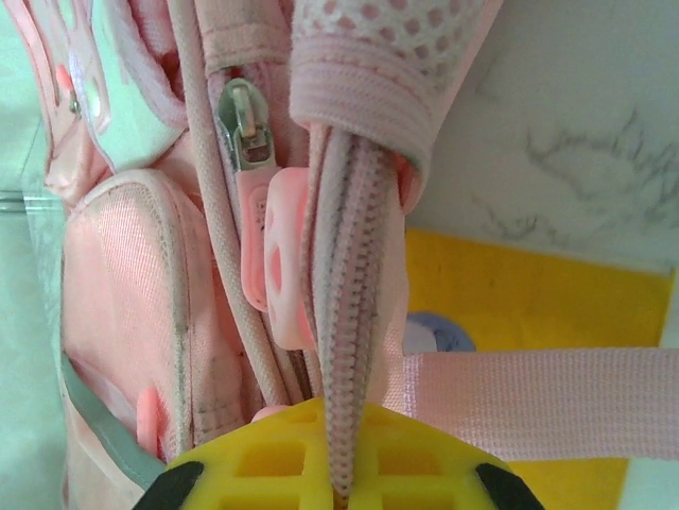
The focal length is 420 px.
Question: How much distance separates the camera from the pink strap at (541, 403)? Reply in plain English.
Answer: The pink strap at (541, 403) appears at a camera distance of 117 millimeters.

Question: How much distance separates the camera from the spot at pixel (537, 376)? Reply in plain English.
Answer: The spot at pixel (537, 376) appears at a camera distance of 118 millimeters.

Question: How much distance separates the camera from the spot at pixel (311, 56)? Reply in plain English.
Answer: The spot at pixel (311, 56) appears at a camera distance of 63 millimeters.

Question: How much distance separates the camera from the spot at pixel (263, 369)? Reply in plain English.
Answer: The spot at pixel (263, 369) appears at a camera distance of 120 millimeters.

